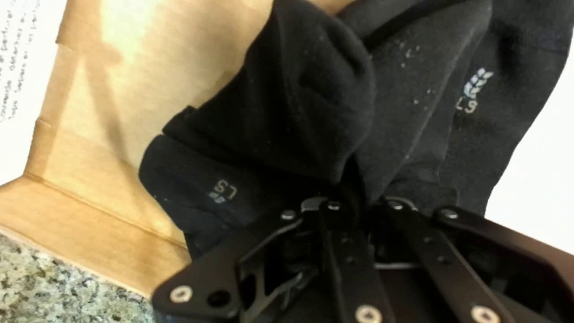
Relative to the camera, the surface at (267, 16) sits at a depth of 15.9 centimetres.
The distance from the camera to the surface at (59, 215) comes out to 18.1 centimetres.
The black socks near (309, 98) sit 12.9 centimetres from the camera.
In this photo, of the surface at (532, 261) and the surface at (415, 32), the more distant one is the surface at (415, 32).
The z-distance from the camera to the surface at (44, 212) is 17.8 centimetres.
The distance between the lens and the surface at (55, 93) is 17.6 centimetres.
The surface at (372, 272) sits 8.5 centimetres from the camera.
